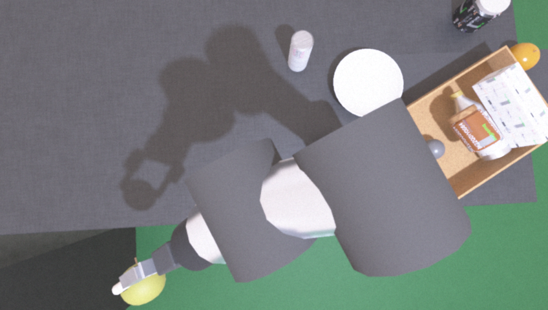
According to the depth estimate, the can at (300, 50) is 630 millimeters from the camera.
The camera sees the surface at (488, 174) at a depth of 687 millimeters.
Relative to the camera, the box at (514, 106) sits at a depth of 634 millimeters.
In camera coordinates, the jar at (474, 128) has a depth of 634 millimeters.
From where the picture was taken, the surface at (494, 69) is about 755 millimeters away.
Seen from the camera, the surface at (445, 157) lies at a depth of 747 millimeters.
